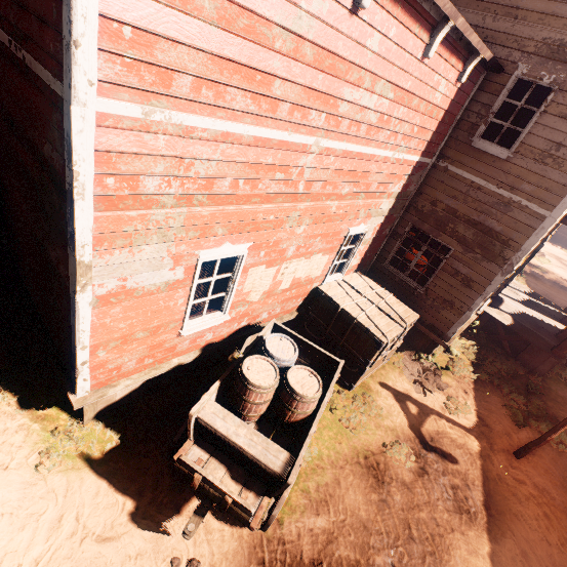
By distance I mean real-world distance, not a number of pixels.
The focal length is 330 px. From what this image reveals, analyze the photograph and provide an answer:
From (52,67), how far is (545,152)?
8935 millimetres

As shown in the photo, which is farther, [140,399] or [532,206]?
[532,206]

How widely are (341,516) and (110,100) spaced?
6.78m

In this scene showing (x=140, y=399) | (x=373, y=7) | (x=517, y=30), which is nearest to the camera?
(x=373, y=7)

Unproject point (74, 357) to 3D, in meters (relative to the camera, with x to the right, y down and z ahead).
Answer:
(-2.79, 0.98, 4.27)

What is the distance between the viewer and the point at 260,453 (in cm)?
445

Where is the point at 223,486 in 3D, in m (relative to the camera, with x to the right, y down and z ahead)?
(-0.74, 2.48, 3.94)

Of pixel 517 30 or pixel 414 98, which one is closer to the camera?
pixel 414 98

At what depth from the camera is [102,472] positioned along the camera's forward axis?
4.94 metres

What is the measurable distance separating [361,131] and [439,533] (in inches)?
288

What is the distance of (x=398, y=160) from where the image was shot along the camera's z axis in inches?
278

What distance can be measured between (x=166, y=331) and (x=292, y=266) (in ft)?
9.11

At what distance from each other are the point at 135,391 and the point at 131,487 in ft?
5.02

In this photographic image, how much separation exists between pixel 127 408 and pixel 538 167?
9831mm

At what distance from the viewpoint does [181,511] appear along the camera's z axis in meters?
4.91

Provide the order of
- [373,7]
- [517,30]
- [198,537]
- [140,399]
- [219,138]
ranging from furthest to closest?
[517,30], [140,399], [198,537], [373,7], [219,138]

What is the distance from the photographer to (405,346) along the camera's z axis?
10.3m

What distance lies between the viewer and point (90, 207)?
3.16 metres

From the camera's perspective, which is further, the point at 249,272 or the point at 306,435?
the point at 249,272

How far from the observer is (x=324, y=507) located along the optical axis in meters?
5.68

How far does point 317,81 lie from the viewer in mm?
4220

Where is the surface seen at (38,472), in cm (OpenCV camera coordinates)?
(-357, 275, 463)

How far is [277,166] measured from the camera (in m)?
4.67
